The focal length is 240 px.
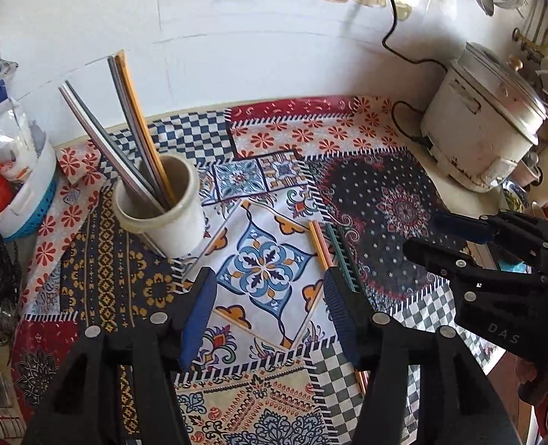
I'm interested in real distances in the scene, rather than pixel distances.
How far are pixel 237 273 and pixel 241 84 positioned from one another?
0.287 meters

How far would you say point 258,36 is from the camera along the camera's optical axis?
0.265 metres

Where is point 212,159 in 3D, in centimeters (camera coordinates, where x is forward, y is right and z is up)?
(34.8, -9.4, 9.7)

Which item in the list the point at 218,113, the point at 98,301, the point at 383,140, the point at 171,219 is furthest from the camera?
the point at 383,140

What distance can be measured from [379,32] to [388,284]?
0.409 meters

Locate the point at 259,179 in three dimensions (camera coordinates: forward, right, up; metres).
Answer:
(0.335, -0.021, 0.062)

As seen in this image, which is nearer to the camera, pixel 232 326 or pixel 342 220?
pixel 232 326

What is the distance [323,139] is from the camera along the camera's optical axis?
395 millimetres

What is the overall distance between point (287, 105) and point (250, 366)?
392 millimetres

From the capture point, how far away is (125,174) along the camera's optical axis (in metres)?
0.203

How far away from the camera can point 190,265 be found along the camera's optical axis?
0.265 m

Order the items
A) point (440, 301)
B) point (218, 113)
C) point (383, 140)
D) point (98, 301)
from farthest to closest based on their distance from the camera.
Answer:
1. point (383, 140)
2. point (218, 113)
3. point (440, 301)
4. point (98, 301)

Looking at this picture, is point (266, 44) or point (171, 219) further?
point (266, 44)

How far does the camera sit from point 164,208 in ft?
0.787

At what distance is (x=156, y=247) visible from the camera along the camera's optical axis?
23.3 cm

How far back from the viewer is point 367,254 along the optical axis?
29.8cm

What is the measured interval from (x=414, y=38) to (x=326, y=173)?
337 mm

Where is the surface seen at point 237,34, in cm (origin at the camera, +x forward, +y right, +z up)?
(25.5, -5.1, 26.3)

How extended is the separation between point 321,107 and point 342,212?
0.699 feet

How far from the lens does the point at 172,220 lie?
0.193 metres

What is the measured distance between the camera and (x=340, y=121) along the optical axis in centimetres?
43.4

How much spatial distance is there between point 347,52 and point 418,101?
0.259 metres

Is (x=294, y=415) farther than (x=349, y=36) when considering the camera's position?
No
